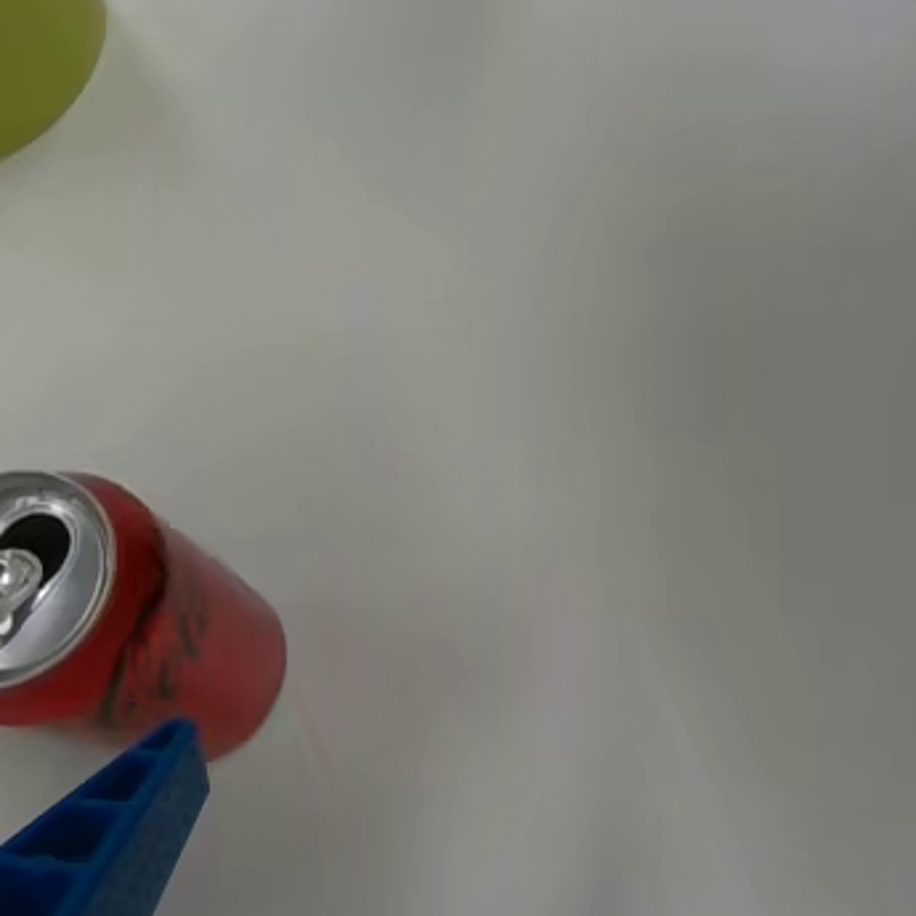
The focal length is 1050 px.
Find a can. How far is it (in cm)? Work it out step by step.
Pixel: (51, 598)
Edge pixels: (100, 734), (133, 498)
Size in pixels = √((133 - 100)² + (734 - 498)²) = 238 px
True size ≈ 6.1 cm
Distance from the camera = focal length × true size / size in pixels = 1050 × 6.1 / 238 = 26.9 cm
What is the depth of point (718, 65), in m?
0.46
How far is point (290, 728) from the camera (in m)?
0.35
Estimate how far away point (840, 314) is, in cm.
40.7
